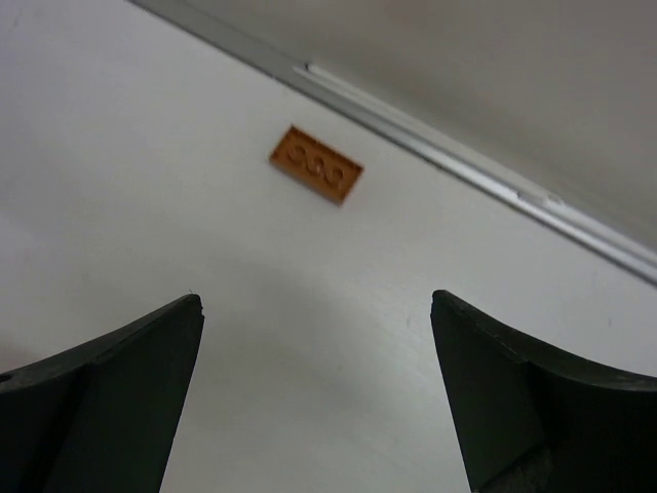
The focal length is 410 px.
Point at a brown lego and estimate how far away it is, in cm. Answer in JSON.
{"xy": [302, 156], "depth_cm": 30.6}
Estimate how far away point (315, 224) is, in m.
0.300
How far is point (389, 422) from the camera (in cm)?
27.7
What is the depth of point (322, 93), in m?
0.326
